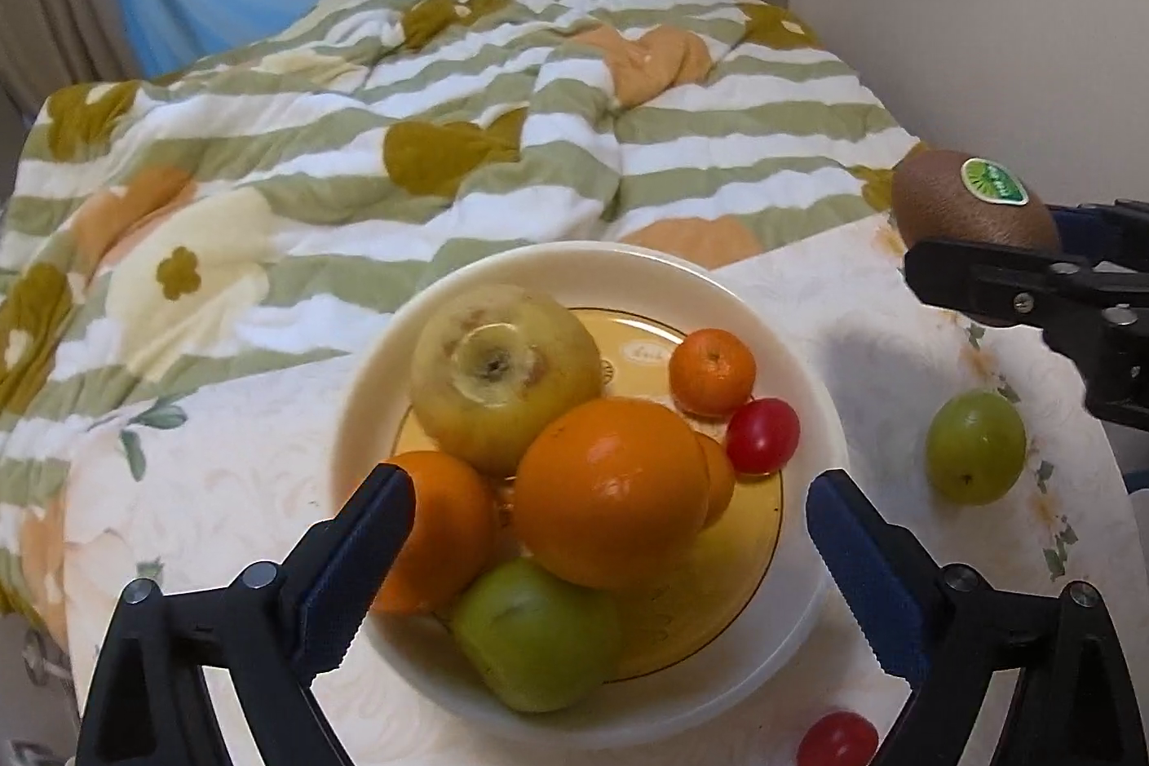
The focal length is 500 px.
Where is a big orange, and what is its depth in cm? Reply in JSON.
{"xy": [609, 500], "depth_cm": 12.5}
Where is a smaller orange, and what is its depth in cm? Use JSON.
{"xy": [713, 367], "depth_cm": 19.5}
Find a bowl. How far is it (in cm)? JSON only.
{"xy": [650, 290], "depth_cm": 22.9}
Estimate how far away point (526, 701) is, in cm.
12.1
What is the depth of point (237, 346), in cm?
42.4
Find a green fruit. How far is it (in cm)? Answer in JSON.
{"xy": [541, 639], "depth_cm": 12.3}
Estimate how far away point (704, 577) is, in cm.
17.7
